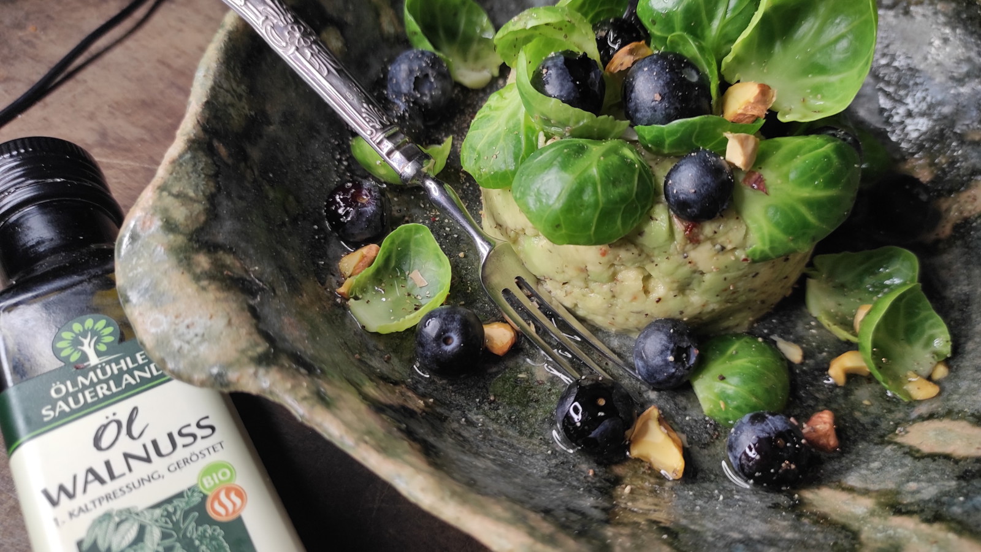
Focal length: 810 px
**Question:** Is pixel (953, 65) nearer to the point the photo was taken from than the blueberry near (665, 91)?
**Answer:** no

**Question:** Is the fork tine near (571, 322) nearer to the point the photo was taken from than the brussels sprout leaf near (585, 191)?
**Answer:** no

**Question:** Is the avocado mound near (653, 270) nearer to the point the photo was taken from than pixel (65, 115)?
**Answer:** yes

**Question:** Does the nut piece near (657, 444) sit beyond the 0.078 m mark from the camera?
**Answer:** yes

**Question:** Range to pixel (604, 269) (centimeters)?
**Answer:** 16.2 cm

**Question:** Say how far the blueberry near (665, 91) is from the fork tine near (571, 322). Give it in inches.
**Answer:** 2.0 in

